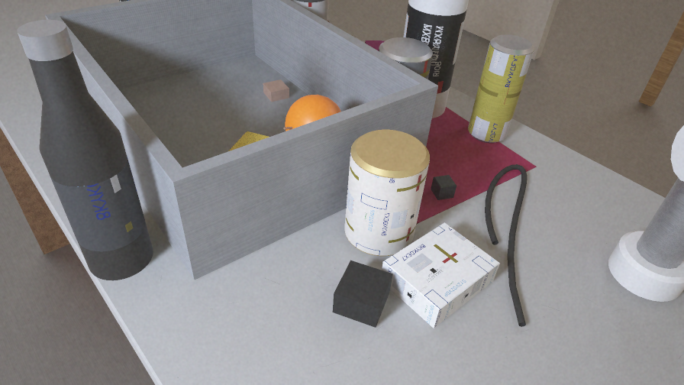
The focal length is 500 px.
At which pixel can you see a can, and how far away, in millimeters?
(385, 191), 446 millimeters

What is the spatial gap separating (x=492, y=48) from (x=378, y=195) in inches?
10.93

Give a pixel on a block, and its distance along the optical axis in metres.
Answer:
(275, 90), 0.715 metres

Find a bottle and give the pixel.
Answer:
(85, 158)

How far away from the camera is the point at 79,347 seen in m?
1.202

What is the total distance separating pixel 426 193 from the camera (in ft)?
1.923

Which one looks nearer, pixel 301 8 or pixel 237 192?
pixel 237 192

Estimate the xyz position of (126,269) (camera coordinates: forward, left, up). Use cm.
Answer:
(46.2, 20.1, -7.2)

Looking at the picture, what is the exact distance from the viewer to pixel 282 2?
0.707 meters

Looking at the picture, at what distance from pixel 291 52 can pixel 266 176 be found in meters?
0.341

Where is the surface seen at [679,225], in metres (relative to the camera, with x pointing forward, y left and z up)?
(0.439, -0.298, -0.029)

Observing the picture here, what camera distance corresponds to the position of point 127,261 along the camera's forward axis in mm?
458

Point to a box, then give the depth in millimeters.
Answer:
[440,273], 457 millimeters

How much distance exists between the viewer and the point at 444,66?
66.5 cm

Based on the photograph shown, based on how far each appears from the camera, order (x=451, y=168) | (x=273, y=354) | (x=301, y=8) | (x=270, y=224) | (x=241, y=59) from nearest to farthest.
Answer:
(x=273, y=354)
(x=270, y=224)
(x=451, y=168)
(x=301, y=8)
(x=241, y=59)

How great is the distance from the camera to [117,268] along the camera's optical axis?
45.7 centimetres

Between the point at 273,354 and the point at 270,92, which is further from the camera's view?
the point at 270,92

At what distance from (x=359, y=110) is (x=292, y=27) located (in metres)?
0.281

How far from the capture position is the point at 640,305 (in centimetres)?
47.7

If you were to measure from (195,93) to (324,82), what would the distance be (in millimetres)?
195

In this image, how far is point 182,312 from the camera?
0.443 metres
